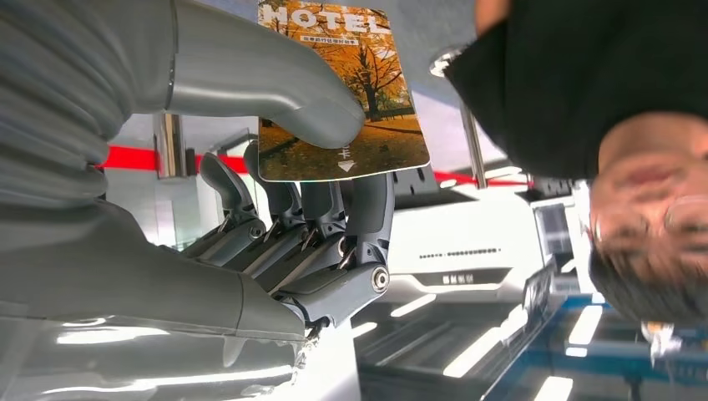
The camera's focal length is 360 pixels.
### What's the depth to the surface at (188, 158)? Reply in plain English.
Looking through the camera, the surface at (188, 158) is about 0.801 m away.

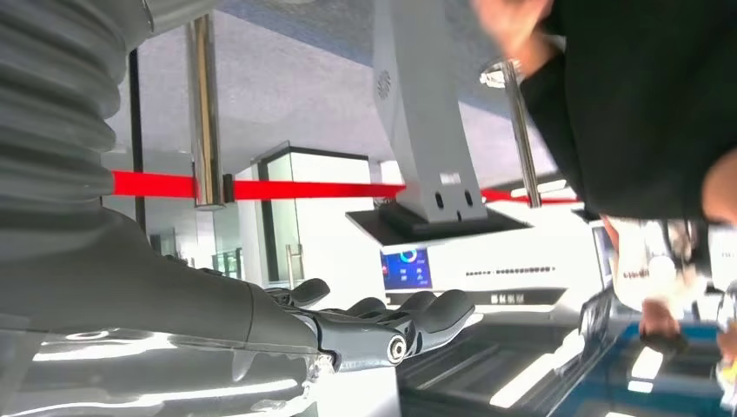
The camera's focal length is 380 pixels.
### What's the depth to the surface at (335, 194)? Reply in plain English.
Looking through the camera, the surface at (335, 194) is about 1.048 m away.

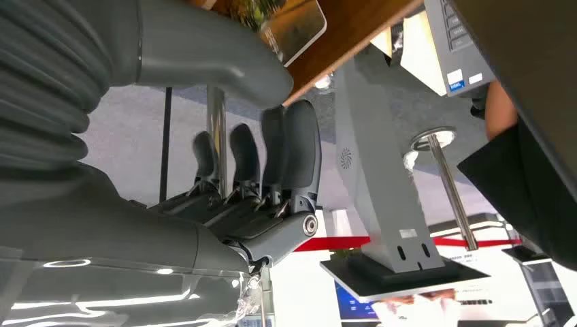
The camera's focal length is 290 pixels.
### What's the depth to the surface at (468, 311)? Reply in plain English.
Looking through the camera, the surface at (468, 311) is about 5.546 m away.

